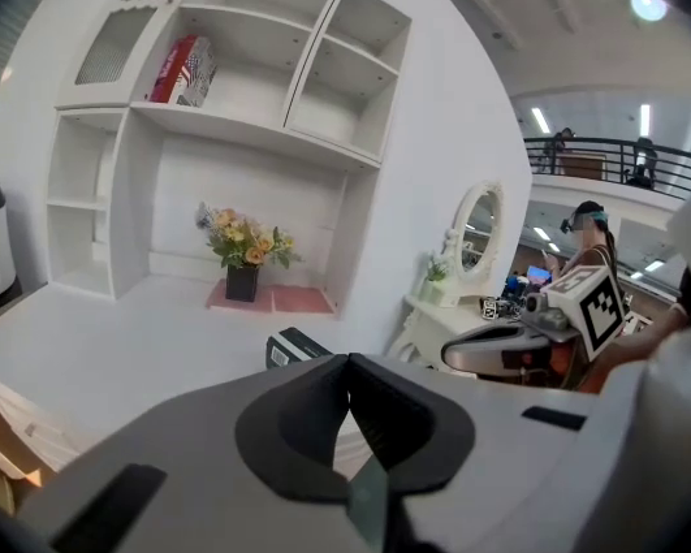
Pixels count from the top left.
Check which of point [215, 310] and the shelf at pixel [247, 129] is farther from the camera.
Point [215, 310]
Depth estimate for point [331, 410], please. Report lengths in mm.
88 millimeters
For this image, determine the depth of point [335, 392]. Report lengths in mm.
93 millimeters
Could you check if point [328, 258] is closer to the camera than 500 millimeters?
No
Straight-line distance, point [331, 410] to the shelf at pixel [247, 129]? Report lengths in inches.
23.7 inches
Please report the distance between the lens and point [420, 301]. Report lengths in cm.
107.9 centimeters
